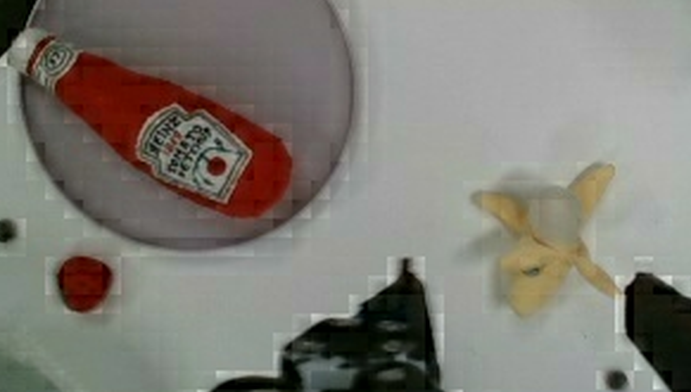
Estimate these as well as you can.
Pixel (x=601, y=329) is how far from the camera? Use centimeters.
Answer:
54.2 centimeters
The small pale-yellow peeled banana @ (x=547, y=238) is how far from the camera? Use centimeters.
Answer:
53.4 centimeters
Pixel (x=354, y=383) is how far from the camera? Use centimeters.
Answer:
11.0 centimeters
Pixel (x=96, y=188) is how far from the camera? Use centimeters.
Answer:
56.9 centimeters
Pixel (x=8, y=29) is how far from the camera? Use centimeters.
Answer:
133.0 centimeters
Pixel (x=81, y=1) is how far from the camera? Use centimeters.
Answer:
55.9 centimeters
